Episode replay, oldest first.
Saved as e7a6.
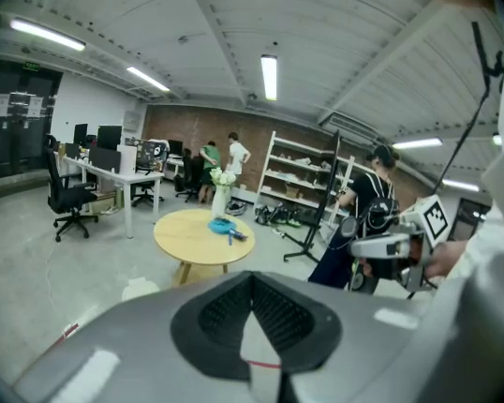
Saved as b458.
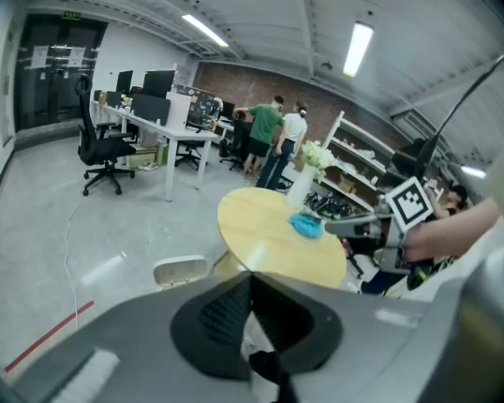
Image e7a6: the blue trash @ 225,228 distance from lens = 0.80 meters
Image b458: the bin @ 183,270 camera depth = 0.43 meters
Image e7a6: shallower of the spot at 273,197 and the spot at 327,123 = The spot at 327,123
